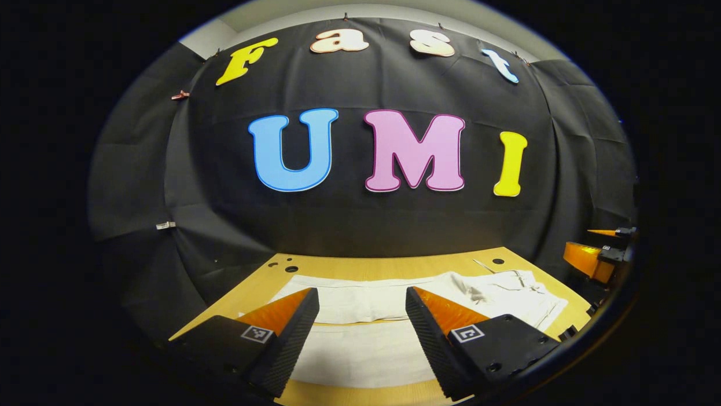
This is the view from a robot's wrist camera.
How far does the camera sit from pixel (345, 172)?
Roughly 59.6 cm.

How far does the camera sit from pixel (466, 131)?
Roughly 53.3 cm.

How far does the camera sit from pixel (322, 306)?
Roughly 43.6 cm.

